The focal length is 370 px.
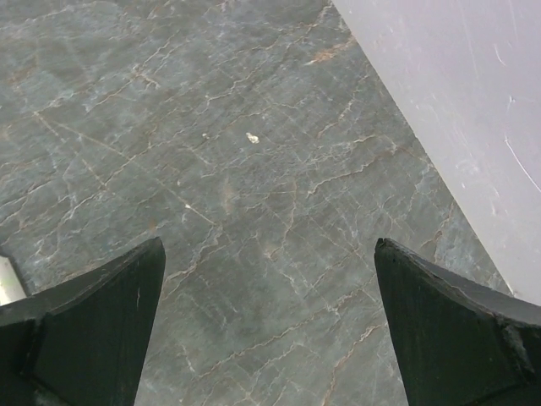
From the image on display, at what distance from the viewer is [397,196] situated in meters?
0.29

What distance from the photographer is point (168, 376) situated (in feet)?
0.64

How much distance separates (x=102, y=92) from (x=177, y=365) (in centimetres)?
17.5

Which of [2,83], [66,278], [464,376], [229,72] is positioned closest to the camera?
[464,376]

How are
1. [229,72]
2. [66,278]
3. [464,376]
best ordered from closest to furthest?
[464,376], [66,278], [229,72]

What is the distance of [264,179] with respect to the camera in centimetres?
25.6

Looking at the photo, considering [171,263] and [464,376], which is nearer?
[464,376]

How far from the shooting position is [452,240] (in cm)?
29.6

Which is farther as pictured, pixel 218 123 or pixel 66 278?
pixel 218 123

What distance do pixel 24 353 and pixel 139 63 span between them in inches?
9.07

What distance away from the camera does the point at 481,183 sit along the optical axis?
336mm

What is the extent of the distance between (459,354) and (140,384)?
16.6cm

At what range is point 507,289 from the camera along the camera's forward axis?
11.82 inches

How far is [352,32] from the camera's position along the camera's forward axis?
1.234ft

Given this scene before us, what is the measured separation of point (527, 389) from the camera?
0.204ft

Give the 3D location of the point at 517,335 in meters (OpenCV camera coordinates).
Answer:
(0.043, 0.023, 0.062)

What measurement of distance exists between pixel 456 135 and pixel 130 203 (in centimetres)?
29.4

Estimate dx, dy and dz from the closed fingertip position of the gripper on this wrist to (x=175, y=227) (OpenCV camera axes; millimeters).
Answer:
(-58, -2, 74)

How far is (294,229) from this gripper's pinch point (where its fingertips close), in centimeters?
10.3

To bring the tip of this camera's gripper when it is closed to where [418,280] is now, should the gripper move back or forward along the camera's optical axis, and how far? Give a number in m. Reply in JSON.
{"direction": "back", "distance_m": 0.045}

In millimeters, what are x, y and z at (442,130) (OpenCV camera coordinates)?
(166, -70, 349)

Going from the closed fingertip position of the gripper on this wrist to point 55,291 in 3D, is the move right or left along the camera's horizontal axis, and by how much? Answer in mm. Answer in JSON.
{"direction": "left", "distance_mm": 54}

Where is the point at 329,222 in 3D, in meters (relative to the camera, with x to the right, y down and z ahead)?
(0.042, 0.014, 0.262)

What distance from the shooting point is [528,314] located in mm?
73

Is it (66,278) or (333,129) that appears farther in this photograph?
(333,129)

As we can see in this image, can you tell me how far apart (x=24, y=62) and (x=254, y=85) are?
0.495 feet
